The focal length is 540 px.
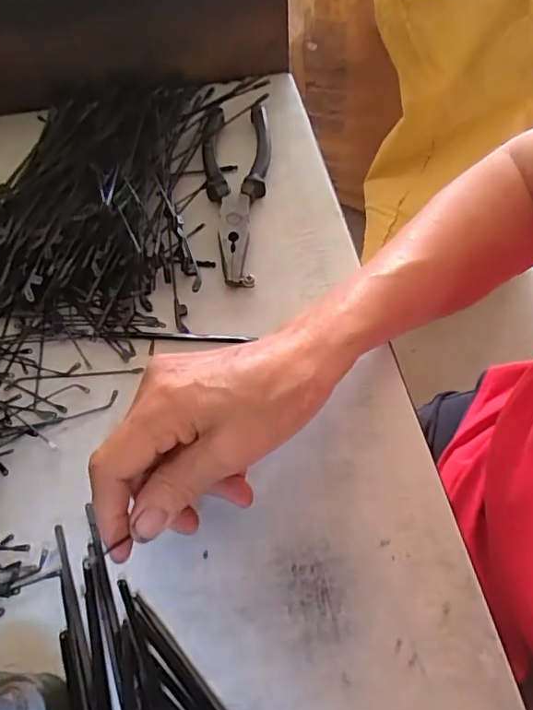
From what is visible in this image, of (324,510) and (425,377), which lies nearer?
(324,510)

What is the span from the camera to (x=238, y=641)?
269 millimetres

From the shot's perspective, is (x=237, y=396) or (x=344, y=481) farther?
(x=344, y=481)

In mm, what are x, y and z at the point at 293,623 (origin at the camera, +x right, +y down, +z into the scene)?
(13, 132, 271)

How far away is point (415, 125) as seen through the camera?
3.436ft

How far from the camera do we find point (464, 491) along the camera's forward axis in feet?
1.21

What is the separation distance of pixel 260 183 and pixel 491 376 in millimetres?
238

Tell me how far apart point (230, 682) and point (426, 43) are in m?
0.97

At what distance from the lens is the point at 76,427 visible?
329 mm

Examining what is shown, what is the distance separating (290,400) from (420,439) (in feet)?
0.36

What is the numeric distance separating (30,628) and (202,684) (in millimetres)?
91

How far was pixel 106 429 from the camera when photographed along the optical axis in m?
0.33

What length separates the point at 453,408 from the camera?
476mm

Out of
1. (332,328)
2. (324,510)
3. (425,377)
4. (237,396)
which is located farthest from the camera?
(425,377)

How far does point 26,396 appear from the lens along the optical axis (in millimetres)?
341

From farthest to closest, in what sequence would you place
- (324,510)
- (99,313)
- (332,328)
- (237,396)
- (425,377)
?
(425,377) > (99,313) > (324,510) > (332,328) > (237,396)

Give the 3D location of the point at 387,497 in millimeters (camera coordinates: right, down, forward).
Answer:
(67, 79, 302)

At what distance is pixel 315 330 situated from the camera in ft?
0.87

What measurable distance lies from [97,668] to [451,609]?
0.572 feet

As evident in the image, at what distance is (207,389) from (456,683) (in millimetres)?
179

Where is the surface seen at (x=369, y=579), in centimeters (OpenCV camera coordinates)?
(5.3, 11.5, 28.1)

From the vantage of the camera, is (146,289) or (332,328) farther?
(146,289)

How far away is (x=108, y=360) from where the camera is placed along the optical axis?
0.35 metres
